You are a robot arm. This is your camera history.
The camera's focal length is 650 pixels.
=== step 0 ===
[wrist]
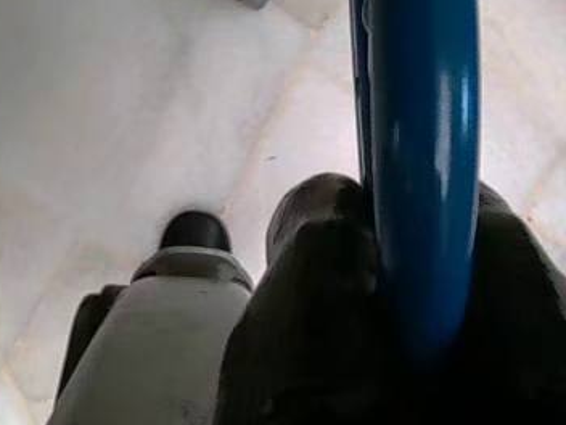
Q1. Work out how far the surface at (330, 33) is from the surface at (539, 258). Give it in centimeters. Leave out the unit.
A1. 59.1

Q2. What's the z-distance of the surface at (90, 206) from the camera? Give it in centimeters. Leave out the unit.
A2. 61.0

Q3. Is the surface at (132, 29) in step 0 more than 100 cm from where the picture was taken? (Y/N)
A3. N

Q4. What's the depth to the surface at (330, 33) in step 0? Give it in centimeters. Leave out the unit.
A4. 63.3

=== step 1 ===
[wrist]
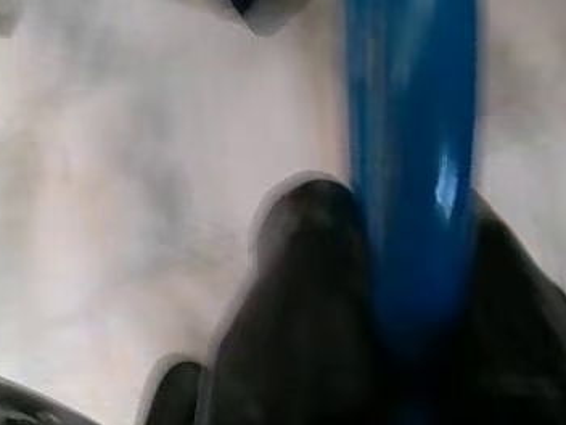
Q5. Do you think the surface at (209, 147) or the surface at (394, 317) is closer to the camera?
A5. surface at (394, 317)

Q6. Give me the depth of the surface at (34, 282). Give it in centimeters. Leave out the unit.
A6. 78.2

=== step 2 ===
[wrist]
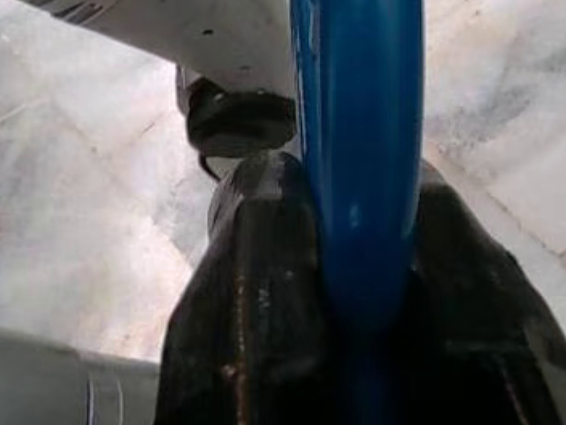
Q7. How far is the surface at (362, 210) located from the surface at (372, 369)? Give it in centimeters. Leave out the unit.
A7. 1.7

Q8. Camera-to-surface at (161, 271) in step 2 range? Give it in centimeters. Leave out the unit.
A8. 84.8

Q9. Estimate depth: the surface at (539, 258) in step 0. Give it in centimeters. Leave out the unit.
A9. 7.0

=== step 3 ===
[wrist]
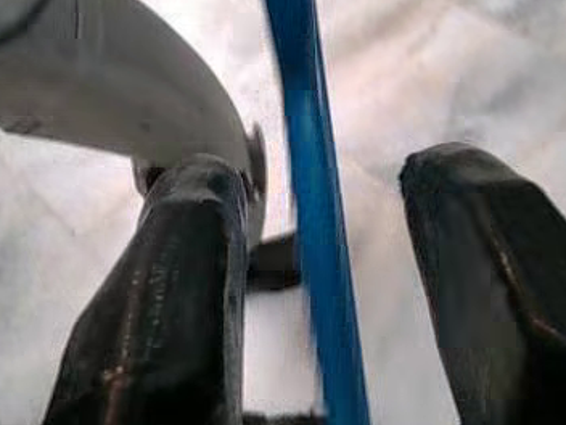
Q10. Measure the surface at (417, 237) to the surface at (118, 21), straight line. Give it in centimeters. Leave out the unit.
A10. 26.4

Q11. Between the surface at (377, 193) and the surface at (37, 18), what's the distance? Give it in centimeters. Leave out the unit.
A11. 61.1

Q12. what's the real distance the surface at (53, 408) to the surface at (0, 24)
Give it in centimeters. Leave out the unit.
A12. 23.9

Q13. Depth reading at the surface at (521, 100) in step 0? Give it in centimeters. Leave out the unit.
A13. 65.4

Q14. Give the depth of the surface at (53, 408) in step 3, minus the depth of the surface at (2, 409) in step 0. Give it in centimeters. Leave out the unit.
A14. -53.3

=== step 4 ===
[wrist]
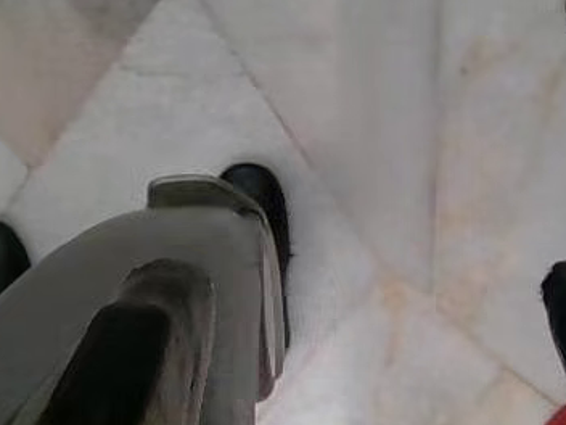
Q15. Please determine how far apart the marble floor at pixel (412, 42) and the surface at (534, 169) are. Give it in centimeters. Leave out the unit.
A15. 16.2

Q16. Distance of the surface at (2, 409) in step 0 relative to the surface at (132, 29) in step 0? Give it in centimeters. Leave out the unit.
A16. 37.1

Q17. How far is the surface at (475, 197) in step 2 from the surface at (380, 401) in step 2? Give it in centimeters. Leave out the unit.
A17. 73.2

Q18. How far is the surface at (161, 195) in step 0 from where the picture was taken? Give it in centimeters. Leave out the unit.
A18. 61.4

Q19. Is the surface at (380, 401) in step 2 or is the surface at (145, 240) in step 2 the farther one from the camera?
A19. surface at (145, 240) in step 2

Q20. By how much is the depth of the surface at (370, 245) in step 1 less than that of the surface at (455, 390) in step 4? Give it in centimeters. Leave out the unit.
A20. 56.2

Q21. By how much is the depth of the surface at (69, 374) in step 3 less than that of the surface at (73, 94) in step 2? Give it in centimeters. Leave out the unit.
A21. 90.6

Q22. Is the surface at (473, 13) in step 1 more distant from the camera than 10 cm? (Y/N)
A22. N

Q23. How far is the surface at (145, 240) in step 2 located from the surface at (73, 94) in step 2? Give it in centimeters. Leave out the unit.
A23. 27.1

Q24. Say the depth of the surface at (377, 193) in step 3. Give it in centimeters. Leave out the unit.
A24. 84.3

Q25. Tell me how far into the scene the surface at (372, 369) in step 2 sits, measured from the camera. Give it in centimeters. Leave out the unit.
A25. 6.5

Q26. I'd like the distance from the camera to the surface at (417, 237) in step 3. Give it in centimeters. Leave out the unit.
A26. 9.5

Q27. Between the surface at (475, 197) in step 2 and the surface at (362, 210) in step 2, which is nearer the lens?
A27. surface at (362, 210) in step 2

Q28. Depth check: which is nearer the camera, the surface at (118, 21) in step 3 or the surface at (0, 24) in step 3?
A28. surface at (0, 24) in step 3

